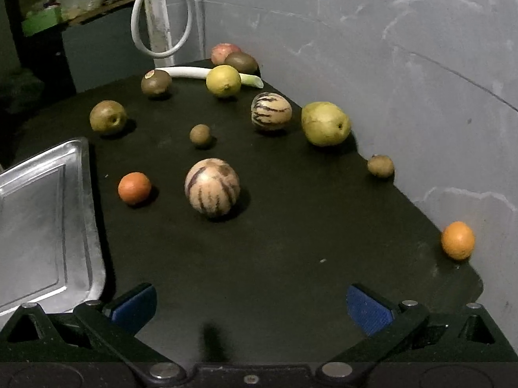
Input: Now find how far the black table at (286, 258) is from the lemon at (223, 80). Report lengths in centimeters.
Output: 31.6
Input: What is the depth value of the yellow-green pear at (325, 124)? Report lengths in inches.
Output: 12.4
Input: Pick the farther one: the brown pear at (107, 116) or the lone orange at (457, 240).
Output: brown pear
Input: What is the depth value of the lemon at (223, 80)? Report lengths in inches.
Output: 16.7
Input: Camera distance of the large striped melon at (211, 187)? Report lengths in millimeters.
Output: 249
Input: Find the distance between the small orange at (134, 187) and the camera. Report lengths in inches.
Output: 10.9
